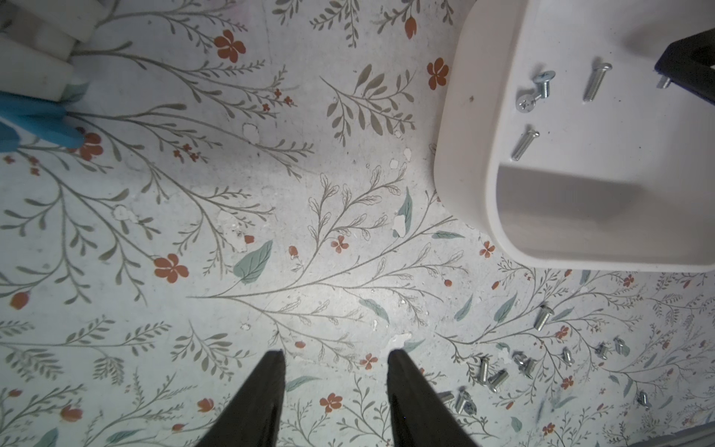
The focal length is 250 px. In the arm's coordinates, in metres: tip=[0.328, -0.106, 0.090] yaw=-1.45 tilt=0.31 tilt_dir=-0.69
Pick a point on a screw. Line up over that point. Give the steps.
Screw: pixel (604, 67)
Where the gripper would land: (315, 264)
Gap right in the image ~ 0.210 m
Gap up in the image ~ 0.128 m
Image right, in the arm's axes = (cos(yaw), sin(yaw)) = (cos(-1.45), sin(-1.45)) = (0.121, -0.993)
Image up, in the arm's axes = (-sin(yaw), cos(yaw)) = (0.993, 0.121)
Move = gap right * image right + gap up * image up = 0.210 * (0.121, -0.993) + 0.128 * (0.993, 0.121) = (0.153, -0.193) m
Goal = tip + move = (0.328, -0.106) + (0.153, -0.193) = (0.481, -0.299) m
Distance to move = sqrt(0.153**2 + (-0.193)**2) = 0.246 m
Lined up before the move (within 0.02 m)? 0.246 >= 0.02, so no
